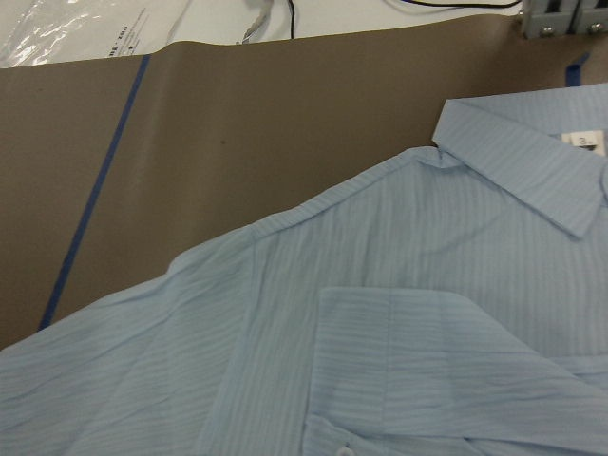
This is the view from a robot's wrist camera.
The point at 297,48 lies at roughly 41.4 cm from the camera.
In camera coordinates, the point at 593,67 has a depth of 32.3 cm.
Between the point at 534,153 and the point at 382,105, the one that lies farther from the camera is the point at 382,105.
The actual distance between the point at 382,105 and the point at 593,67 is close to 15.5 cm.
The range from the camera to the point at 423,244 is 30.4 cm.
